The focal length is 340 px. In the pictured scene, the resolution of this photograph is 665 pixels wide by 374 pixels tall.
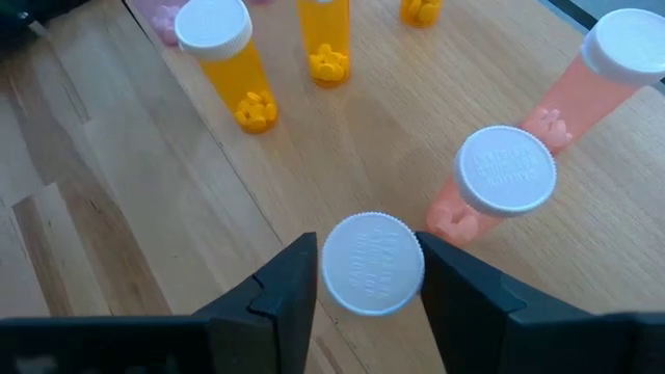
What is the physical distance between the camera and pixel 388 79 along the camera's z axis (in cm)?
17.9

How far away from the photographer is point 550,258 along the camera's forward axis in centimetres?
14.4

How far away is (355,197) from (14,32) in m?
0.488

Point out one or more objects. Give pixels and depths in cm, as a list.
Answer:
- white-capped bottle [373,262]: 8.5 cm

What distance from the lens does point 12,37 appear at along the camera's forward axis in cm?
40.1

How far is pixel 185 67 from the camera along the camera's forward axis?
189 mm

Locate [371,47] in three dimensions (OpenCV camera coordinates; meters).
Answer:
(0.018, -0.078, 0.188)

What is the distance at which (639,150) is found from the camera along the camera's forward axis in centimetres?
15.8

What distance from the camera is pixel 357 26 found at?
0.635ft

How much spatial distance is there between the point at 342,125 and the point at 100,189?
28.7cm

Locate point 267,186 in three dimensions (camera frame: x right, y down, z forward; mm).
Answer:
(-34, -1, 161)

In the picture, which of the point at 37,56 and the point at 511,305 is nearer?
the point at 511,305

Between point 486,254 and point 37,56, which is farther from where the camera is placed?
point 37,56

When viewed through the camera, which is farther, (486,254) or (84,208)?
(84,208)

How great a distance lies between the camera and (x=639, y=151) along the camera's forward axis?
15.8cm

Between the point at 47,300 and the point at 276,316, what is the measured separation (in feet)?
1.138

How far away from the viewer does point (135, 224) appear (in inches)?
12.37

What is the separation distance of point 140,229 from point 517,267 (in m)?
0.312
